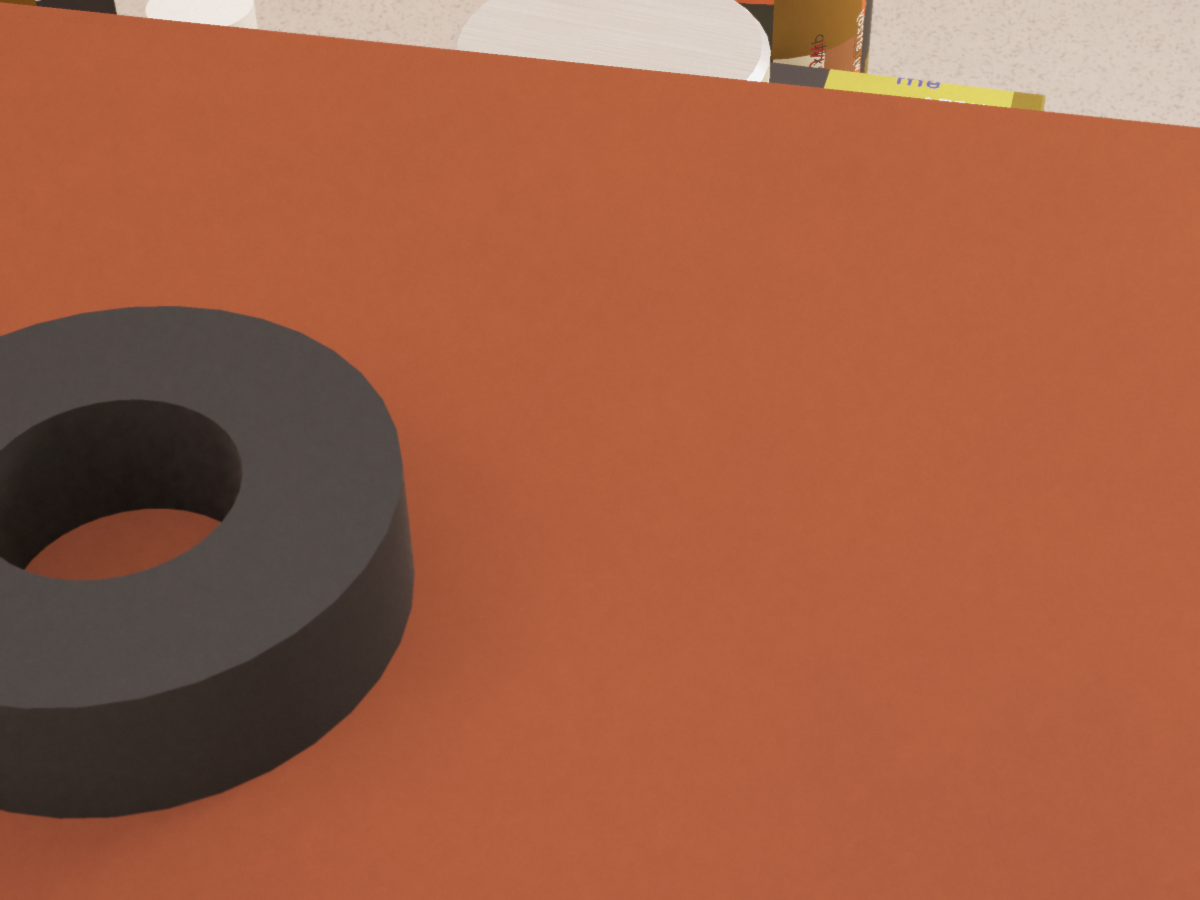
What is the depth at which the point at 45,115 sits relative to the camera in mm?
341

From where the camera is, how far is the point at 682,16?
1.606 ft

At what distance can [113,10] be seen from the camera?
0.58 meters

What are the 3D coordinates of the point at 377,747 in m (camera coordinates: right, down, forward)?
(-0.026, 0.035, 0.237)

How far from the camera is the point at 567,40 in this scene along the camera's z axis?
1.582ft

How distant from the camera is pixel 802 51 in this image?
0.61m

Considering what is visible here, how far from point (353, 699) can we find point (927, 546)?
0.08 meters

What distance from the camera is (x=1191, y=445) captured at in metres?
0.27

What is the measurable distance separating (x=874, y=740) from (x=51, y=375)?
0.11m

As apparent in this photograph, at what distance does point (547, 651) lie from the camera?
0.814ft

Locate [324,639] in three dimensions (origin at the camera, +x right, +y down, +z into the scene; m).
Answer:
(-0.031, 0.022, 0.230)

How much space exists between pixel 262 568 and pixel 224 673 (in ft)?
0.05

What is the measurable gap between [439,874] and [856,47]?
44.7 centimetres

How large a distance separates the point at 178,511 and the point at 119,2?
75.91 inches

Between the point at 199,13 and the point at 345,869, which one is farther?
the point at 199,13

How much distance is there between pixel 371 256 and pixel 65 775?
110 millimetres

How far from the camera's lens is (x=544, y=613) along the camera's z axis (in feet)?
0.83

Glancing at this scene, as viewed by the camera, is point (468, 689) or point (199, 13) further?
point (199, 13)

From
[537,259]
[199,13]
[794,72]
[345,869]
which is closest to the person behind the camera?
[345,869]

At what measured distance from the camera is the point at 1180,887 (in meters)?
0.22

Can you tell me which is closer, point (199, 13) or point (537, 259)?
point (537, 259)

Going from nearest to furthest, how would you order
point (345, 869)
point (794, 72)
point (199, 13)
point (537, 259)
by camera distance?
point (345, 869), point (537, 259), point (199, 13), point (794, 72)

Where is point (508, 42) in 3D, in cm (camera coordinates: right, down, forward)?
(-2.2, -9.7, 48.2)
